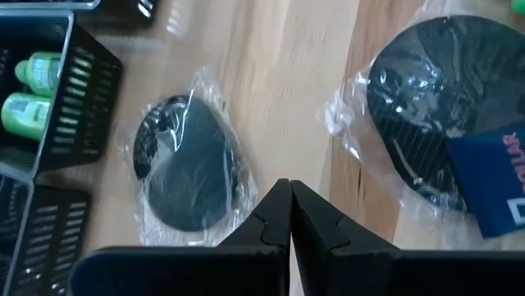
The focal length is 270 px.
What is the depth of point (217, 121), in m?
0.185
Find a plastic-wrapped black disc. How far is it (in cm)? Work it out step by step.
Location: (445, 93)
Endpoints: (397, 170), (494, 21)
Size in pixels = √((494 − 397)² + (170 − 21)²) = 178 px
True size ≈ 8.4 cm
Distance = focal length × true size / size in pixels = 270 × 8.4 / 178 = 12.7 cm
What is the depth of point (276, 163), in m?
0.167
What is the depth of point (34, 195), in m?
0.172
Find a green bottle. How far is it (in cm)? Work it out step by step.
Location: (37, 70)
Endpoints: (35, 93), (39, 52)
Size in pixels = √((39 − 35)² + (93 − 52)²) = 41 px
True size ≈ 3.4 cm
Distance = focal length × true size / size in pixels = 270 × 3.4 / 41 = 22.4 cm
